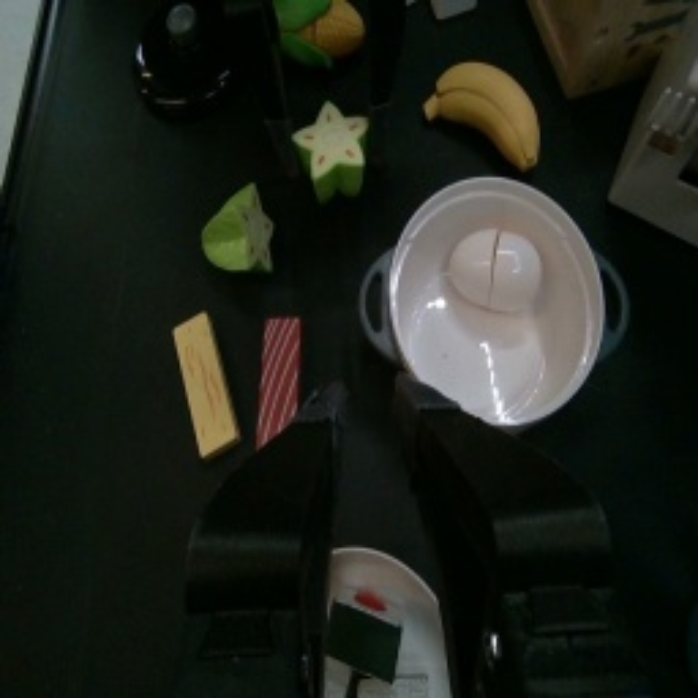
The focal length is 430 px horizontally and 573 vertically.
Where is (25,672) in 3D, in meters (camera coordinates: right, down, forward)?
(-0.182, 0.136, 0.238)

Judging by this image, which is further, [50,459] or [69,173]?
[69,173]

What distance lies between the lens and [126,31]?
16.27 inches

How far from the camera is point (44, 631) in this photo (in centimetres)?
24.4

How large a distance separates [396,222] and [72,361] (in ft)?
0.80

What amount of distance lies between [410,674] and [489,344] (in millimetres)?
149

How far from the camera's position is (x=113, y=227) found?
1.098ft

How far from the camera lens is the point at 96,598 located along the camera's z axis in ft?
0.81

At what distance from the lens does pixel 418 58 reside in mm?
369

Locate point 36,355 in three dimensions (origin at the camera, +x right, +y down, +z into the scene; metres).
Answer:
(-0.225, 0.005, 0.303)

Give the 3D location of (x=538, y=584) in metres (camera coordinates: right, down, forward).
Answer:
(0.031, 0.030, 0.071)

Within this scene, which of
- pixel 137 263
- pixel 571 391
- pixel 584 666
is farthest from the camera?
pixel 137 263

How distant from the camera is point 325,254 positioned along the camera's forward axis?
1.019 ft

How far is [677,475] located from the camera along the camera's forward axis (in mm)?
244

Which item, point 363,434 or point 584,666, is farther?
point 363,434

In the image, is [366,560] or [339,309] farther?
[339,309]

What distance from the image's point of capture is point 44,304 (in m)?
0.32

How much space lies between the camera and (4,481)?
0.28 m

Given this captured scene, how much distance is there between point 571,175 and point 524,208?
9.5 cm

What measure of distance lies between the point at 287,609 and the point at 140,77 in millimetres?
400

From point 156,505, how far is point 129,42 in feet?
1.11

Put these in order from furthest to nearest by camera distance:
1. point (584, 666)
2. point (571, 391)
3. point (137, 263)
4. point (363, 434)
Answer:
point (137, 263) > point (363, 434) > point (571, 391) > point (584, 666)

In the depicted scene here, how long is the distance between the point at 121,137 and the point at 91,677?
0.31 m
